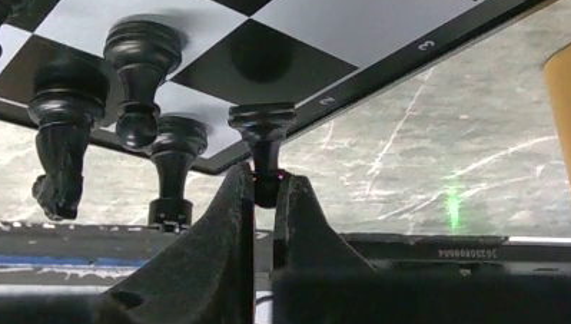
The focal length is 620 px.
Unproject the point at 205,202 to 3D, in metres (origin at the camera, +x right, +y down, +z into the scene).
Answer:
(-0.034, 0.017, 0.268)

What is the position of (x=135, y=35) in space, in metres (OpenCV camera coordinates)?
(-0.030, -0.025, 0.122)

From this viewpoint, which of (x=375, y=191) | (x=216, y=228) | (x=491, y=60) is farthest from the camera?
(x=375, y=191)

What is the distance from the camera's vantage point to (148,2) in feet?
0.385

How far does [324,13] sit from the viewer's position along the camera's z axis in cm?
12.2

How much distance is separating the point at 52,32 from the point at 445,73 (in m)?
0.107

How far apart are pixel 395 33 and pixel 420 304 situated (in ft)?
0.336

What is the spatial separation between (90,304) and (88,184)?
0.226 meters

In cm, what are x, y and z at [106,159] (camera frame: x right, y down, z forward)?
(-6.5, -0.1, 22.9)

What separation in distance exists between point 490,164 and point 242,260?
170mm

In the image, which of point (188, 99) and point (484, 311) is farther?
point (188, 99)

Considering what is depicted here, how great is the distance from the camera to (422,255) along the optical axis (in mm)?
344

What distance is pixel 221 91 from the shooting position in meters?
0.150

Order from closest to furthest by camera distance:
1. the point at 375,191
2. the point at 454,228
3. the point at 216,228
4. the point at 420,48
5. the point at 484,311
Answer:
the point at 484,311
the point at 216,228
the point at 420,48
the point at 375,191
the point at 454,228

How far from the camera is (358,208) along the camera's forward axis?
0.286 metres

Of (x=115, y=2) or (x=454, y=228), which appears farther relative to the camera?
(x=454, y=228)

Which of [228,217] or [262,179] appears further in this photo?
[262,179]

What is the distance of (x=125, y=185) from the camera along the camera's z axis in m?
0.254

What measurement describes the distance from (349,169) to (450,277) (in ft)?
0.686

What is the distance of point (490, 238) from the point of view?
1.144 ft

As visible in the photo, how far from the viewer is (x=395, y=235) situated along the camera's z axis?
0.335 meters

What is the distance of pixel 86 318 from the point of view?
3.5 cm

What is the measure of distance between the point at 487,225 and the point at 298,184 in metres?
0.212
